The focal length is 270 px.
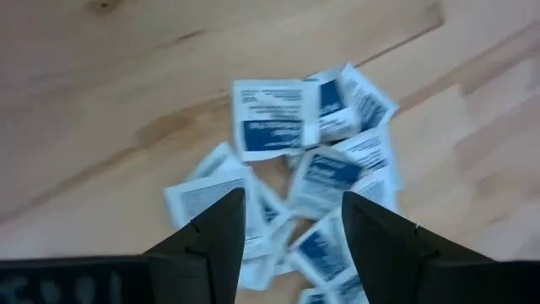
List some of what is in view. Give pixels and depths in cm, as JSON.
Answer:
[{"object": "sachets", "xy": [278, 127], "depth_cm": 16.5}]

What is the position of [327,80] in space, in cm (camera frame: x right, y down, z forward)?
(3.4, -4.5, 16.8)

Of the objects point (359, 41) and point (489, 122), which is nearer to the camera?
point (359, 41)

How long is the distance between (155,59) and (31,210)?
4.03 inches

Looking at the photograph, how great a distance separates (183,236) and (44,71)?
128 mm

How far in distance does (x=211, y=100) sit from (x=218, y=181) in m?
0.046

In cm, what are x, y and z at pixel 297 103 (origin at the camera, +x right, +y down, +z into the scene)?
(1.5, -3.1, 16.4)

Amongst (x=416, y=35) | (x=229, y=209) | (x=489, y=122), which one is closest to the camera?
(x=229, y=209)

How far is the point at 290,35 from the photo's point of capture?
16.4 centimetres

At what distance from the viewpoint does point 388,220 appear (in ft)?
0.257

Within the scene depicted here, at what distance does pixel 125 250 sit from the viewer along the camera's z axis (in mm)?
158

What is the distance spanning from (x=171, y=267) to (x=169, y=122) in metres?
0.123

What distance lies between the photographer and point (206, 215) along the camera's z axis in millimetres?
80

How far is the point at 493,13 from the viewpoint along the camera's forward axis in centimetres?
20.5

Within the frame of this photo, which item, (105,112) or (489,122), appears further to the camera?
(489,122)

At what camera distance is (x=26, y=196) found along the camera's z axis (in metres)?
0.140

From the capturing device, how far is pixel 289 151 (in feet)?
0.544

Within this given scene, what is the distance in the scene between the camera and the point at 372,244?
81 mm
